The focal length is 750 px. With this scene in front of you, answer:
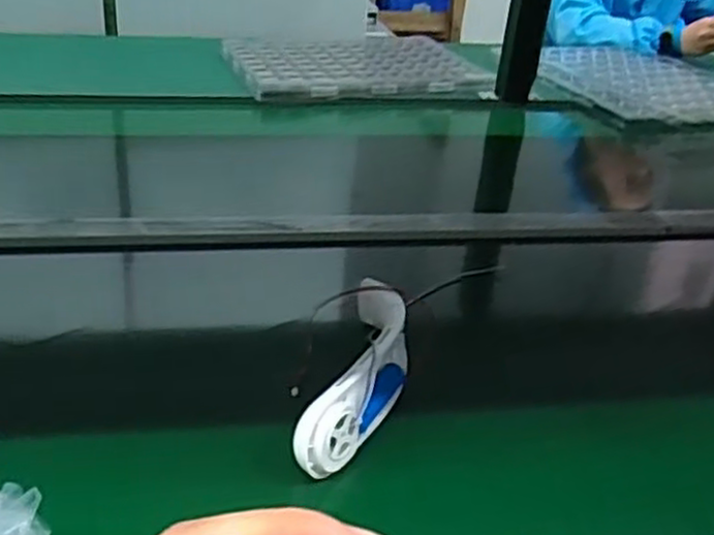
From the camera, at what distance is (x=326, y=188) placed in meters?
1.818

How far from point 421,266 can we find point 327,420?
1.179 meters

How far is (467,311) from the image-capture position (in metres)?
1.475

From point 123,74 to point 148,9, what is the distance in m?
0.137

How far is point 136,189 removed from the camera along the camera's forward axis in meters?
1.671

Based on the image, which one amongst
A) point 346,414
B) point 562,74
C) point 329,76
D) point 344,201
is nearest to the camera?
point 346,414

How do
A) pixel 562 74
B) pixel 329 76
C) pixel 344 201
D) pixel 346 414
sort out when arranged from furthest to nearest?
1. pixel 344 201
2. pixel 562 74
3. pixel 329 76
4. pixel 346 414

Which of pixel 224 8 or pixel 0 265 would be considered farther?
pixel 0 265

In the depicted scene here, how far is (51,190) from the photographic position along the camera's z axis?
166.5cm

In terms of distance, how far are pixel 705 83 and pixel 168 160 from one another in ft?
3.580

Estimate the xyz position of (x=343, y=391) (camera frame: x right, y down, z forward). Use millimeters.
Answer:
(-9, 81, 487)

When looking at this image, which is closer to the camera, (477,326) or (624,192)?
(477,326)

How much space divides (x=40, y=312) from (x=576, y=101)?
1.326 metres

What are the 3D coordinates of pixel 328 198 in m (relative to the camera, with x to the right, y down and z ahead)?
(-0.071, -0.167, 1.829)

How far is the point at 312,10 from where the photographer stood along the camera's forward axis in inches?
59.91

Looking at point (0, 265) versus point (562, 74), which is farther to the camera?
point (0, 265)

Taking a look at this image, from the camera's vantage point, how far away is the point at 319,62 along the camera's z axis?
129.6cm

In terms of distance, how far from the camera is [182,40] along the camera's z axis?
4.646ft

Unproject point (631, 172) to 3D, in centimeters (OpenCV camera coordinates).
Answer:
(66.2, -22.8, 184.8)

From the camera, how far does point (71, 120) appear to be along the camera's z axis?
1.616 m

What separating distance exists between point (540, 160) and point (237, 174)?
74.8 cm

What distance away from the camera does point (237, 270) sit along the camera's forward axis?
187.4 centimetres

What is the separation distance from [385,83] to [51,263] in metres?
1.039
